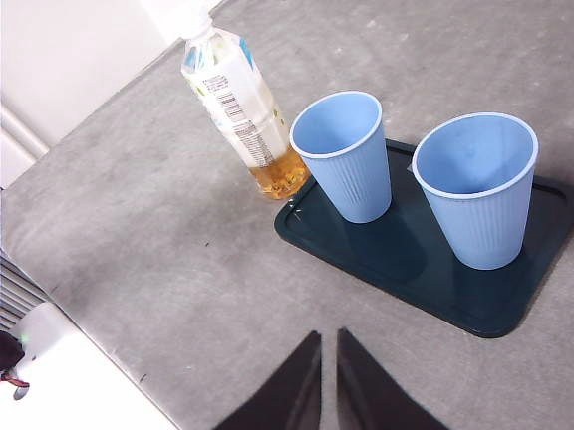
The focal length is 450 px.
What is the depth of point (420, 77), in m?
0.565
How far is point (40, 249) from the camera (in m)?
0.625
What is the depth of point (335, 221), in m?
0.465
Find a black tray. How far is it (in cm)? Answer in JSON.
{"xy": [400, 253], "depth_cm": 41.4}
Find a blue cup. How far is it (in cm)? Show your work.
Position in the image: (337, 138)
Endpoints: (332, 95), (347, 220)
Size in pixels = √((347 − 332)² + (220 − 95)²) = 126 px
Actual size ≈ 12.0 cm
Distance from the camera = focal length × actual size / size in pixels = 450 × 12.0 / 126 = 42.9 cm
